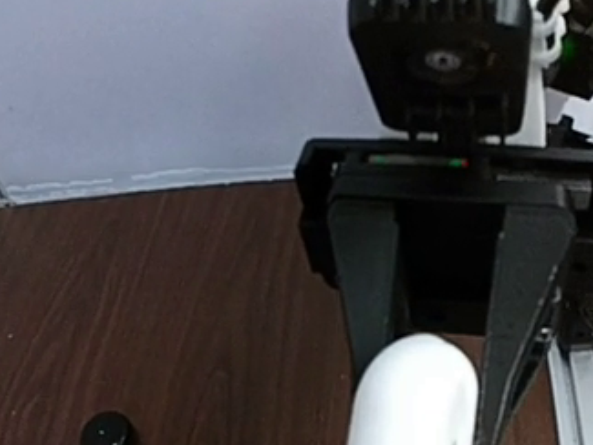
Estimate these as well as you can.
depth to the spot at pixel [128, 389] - 53.0 centimeters
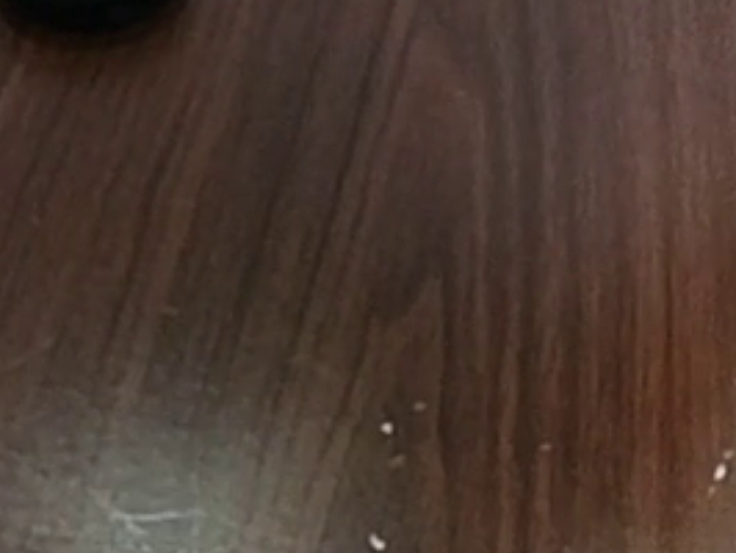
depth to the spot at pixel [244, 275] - 18.3 centimeters
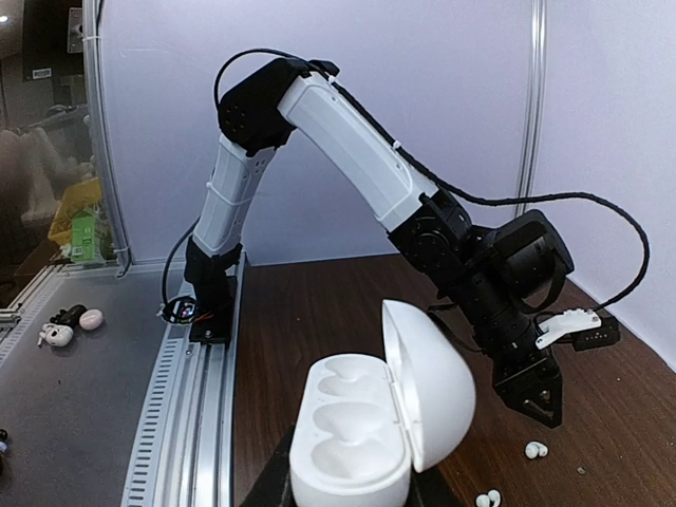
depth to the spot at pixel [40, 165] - 95.4 centimeters
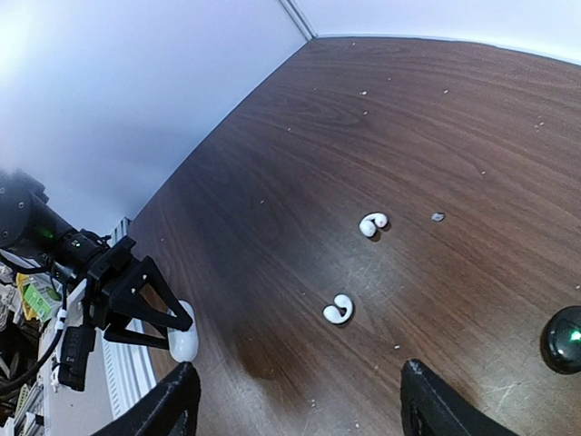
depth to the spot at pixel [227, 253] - 42.3 centimeters
